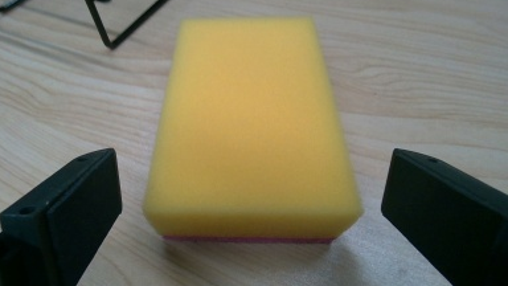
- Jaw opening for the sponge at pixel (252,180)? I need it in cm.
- ~6.1 centimetres.
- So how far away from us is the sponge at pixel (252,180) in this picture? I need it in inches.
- ~3.4 inches.
